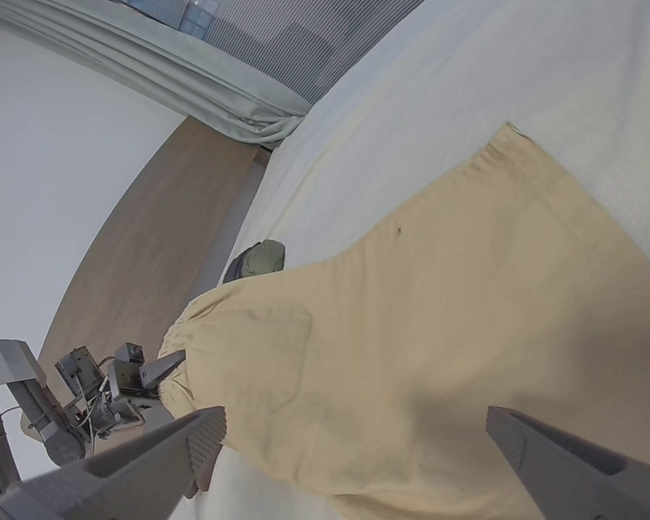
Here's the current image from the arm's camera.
nearer of the surface at (322, 62) and the surface at (449, 92): The surface at (449, 92)
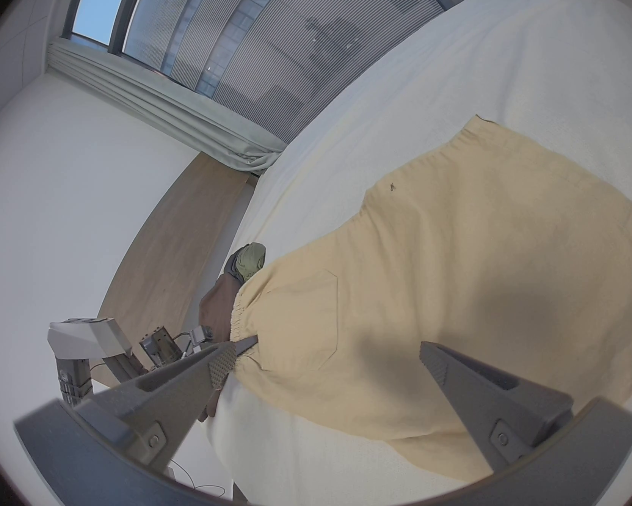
nearer of the surface at (430, 163) and the surface at (479, 210): The surface at (479, 210)
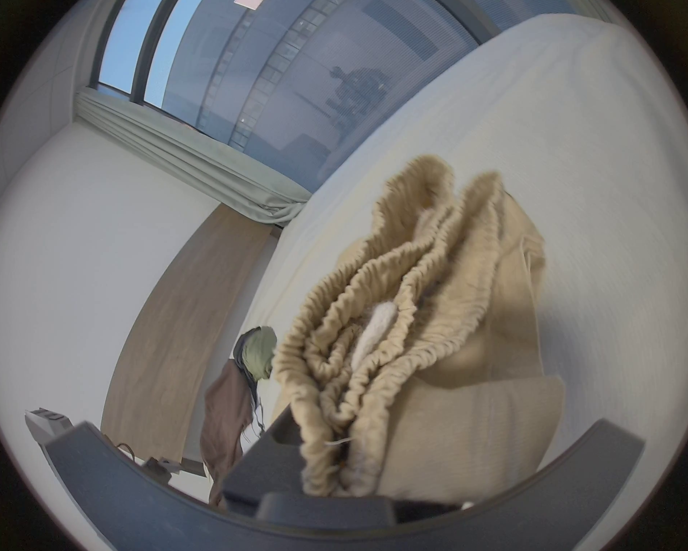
nearer of the surface at (234, 134) and the surface at (382, 140): The surface at (382, 140)
